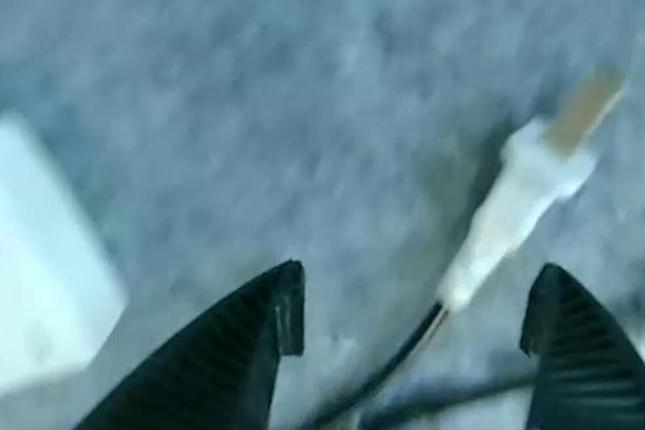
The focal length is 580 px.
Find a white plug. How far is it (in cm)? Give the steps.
Pixel: (25, 297)
Edges: (22, 122), (22, 386)
Size in the image = 386 − 122 = 264 px
Real size ≈ 5.3 cm
Depth = focal length × real size ÷ size in the image = 580 × 5.3 ÷ 264 = 11.6 cm
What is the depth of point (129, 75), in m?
0.113
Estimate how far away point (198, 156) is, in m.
0.120
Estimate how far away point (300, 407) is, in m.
0.146
